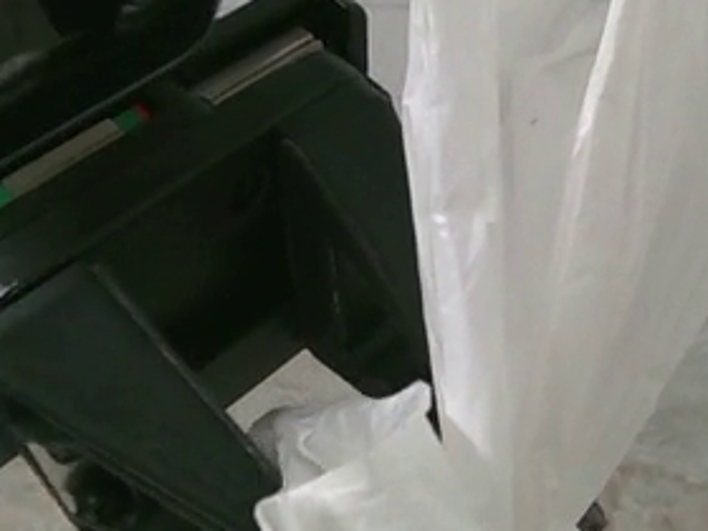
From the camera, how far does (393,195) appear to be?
158 millimetres

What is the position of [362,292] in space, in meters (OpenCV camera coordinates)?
(0.002, 0.004, 0.167)

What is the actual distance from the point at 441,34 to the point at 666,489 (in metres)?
0.560

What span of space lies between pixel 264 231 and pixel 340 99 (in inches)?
1.07

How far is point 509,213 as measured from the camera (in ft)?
0.330

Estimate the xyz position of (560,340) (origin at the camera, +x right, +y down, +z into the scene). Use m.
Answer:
(0.022, 0.008, 0.102)

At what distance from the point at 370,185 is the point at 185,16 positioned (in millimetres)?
41

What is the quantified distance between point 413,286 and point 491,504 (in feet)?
0.197

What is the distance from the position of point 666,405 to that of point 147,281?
22.89 inches

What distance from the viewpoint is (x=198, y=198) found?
157 mm

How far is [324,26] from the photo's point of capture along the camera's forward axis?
181mm

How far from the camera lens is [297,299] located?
0.633ft

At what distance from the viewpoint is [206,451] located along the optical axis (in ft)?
0.438

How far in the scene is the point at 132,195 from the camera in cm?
15.1

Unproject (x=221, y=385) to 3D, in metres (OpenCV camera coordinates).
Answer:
(-0.025, 0.023, 0.190)

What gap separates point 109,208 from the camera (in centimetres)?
15.0

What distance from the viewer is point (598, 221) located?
103 mm

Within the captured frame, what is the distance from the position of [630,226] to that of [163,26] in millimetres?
65
